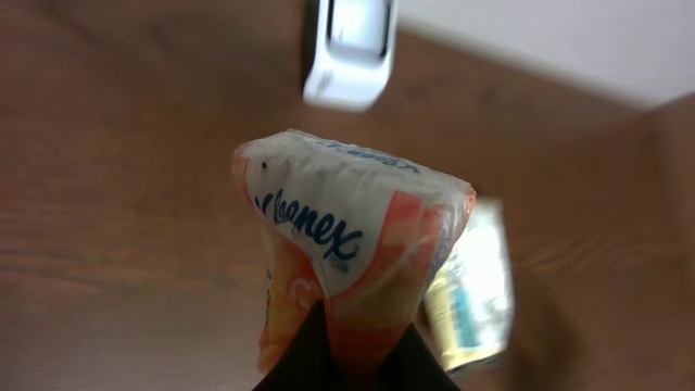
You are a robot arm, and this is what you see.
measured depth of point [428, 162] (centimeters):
46.4
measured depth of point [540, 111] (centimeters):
59.8
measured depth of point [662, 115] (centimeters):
77.9
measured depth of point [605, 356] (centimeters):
54.2
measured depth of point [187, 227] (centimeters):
32.3
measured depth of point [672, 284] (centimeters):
67.2
